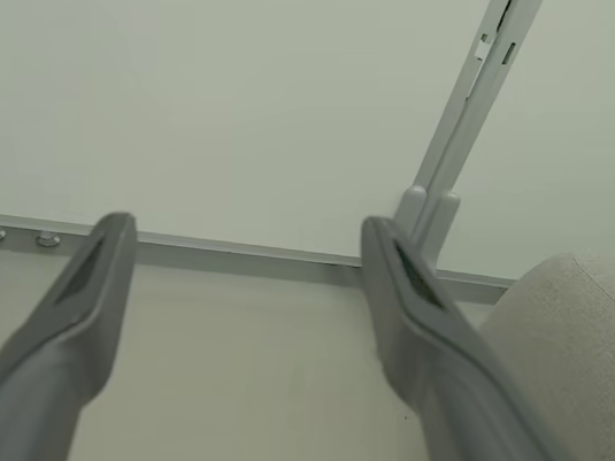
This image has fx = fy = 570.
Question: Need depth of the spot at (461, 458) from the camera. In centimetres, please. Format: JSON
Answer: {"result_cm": 7}

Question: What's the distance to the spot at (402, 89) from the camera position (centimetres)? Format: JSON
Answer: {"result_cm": 89}

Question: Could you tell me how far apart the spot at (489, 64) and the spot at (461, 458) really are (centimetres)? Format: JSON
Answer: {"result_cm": 91}

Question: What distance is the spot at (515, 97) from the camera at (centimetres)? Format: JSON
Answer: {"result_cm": 94}

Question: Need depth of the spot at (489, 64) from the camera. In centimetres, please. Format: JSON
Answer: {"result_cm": 90}

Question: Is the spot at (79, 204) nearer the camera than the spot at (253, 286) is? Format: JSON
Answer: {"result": true}

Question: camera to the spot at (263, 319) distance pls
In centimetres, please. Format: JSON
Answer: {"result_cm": 95}

